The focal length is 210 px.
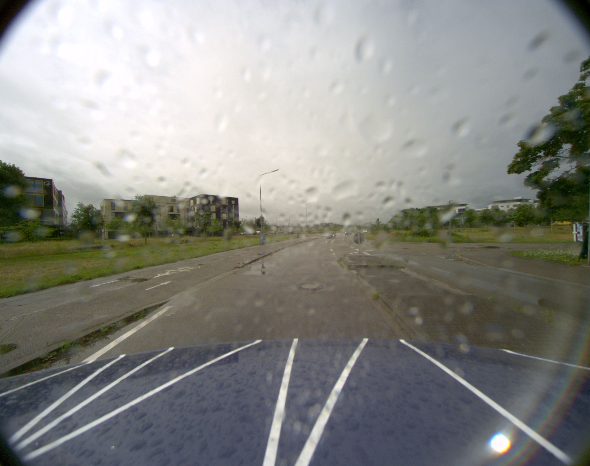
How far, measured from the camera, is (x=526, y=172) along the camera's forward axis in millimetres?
12816

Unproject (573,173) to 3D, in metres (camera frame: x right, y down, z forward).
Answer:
(17.34, -3.88, 12.93)

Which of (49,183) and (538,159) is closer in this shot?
(538,159)

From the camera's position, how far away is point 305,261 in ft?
36.6

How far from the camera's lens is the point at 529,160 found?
1279cm

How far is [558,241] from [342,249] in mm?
25304

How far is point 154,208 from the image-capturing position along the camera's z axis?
26.1 metres

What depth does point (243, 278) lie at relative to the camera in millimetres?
7537

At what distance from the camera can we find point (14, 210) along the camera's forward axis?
49.6 feet

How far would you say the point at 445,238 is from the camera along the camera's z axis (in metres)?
27.6

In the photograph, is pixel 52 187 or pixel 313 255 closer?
pixel 313 255

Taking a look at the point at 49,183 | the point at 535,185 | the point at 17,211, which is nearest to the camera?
the point at 535,185

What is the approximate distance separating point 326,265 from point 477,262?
6.98 meters

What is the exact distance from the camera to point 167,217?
3068 inches

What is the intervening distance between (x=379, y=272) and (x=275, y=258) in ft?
21.6

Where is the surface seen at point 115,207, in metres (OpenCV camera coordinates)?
(-58.67, -9.13, 67.26)

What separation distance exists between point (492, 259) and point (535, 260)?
1.49 metres

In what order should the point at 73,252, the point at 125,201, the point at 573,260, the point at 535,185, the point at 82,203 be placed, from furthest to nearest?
the point at 125,201 → the point at 82,203 → the point at 73,252 → the point at 535,185 → the point at 573,260

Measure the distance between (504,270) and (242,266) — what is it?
10765 mm

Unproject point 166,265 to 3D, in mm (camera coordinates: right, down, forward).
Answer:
(-6376, 1488, 10203)

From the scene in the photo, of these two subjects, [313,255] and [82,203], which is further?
[82,203]

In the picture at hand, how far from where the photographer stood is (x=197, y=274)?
26.4 feet

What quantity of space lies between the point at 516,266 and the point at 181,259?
15.6 metres
